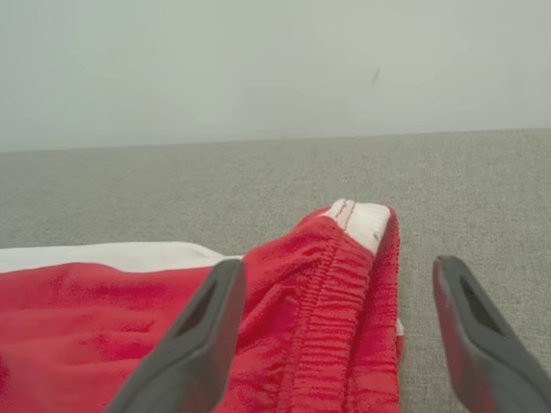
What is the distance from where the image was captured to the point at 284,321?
0.468 feet

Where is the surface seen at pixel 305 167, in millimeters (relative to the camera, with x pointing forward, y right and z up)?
(350, 23, 28)

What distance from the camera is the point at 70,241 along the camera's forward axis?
12.46 inches

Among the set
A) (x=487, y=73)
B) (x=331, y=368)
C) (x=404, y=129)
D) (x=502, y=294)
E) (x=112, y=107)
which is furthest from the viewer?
(x=112, y=107)

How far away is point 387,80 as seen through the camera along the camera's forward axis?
51.3cm

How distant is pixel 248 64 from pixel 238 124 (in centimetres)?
7.4

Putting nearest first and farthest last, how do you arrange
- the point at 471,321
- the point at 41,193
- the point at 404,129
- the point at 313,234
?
1. the point at 471,321
2. the point at 313,234
3. the point at 41,193
4. the point at 404,129

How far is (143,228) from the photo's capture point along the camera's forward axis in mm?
312

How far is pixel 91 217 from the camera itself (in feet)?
1.119

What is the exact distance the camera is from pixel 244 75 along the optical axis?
565 mm

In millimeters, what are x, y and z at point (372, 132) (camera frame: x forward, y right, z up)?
(548, 113, 87)

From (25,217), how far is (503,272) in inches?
12.62

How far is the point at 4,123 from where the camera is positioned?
0.708m

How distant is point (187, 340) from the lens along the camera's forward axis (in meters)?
0.087

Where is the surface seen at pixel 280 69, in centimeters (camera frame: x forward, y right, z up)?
(54.8, 0.9, 15.1)

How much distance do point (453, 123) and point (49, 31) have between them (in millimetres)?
476

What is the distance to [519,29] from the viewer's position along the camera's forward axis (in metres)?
0.445

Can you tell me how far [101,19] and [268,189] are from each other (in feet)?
1.216

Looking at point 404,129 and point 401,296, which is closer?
point 401,296

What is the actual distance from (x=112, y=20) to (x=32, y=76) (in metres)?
0.147

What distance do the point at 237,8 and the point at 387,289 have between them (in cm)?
44.2

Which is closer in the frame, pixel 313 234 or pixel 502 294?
pixel 313 234

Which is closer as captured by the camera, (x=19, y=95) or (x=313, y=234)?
(x=313, y=234)
